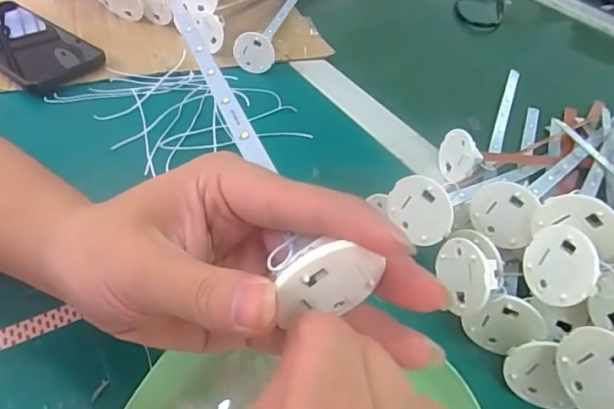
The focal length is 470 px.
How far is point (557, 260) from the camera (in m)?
0.230
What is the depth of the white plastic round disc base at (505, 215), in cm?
27.1
